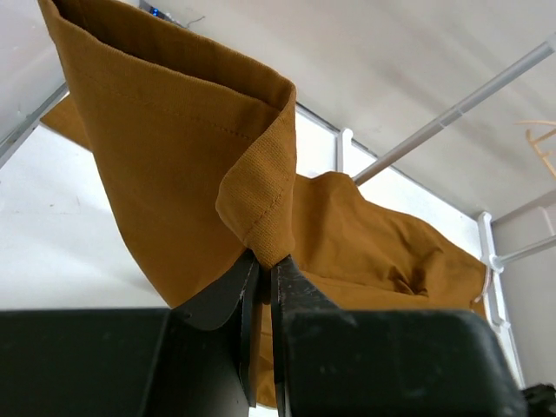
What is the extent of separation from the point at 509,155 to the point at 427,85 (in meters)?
0.323

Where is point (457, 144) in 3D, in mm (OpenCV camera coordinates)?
(458, -178, 874)

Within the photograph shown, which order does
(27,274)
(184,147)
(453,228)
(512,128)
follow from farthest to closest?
1. (453,228)
2. (512,128)
3. (27,274)
4. (184,147)

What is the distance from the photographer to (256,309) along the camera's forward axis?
0.109 meters

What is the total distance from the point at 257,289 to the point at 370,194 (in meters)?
0.753

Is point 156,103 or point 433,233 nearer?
point 156,103

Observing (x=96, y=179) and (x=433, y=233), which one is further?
(x=433, y=233)

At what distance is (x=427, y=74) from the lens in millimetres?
740

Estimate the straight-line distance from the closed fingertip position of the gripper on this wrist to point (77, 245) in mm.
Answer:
389

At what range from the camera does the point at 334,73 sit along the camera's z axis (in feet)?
2.524

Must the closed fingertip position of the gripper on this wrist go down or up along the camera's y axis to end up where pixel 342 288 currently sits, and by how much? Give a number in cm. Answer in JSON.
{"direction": "down", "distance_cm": 11.6}

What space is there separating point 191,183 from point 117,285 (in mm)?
351

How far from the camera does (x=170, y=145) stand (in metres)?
0.144

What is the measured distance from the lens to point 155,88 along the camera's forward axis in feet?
0.422

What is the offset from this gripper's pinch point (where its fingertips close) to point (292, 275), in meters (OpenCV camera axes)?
(0.009, 0.003, -0.046)

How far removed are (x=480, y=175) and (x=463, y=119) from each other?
0.704 feet

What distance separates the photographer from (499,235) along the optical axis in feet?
3.471

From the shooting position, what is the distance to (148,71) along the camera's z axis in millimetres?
124

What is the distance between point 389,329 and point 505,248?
1.205 metres

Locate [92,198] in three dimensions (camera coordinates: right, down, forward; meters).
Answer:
(-0.265, -0.021, 0.477)

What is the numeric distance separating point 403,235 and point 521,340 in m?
0.463

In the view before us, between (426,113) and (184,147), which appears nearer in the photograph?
(184,147)

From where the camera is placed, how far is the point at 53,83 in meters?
0.538

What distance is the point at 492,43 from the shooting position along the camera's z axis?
0.668 meters

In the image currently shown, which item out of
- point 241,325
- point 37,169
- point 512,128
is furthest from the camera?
point 512,128

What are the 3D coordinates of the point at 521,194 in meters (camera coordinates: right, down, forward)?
(0.704, -0.056, 0.982)

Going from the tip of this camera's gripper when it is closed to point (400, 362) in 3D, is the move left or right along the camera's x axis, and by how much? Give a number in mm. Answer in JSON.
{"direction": "right", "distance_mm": 17}
